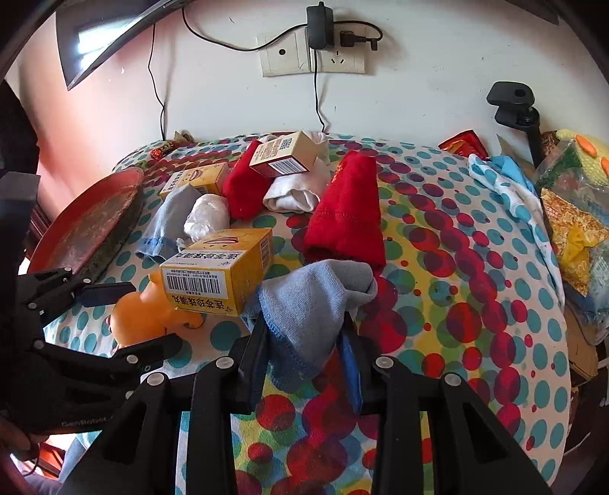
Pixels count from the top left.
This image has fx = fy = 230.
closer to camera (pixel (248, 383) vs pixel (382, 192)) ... pixel (248, 383)
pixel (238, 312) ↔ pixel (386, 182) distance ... 0.229 meters
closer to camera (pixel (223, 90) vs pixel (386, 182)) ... pixel (386, 182)
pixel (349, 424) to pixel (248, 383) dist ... 0.088 meters
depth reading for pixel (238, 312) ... 0.122 meters
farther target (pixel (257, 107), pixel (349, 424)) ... pixel (257, 107)
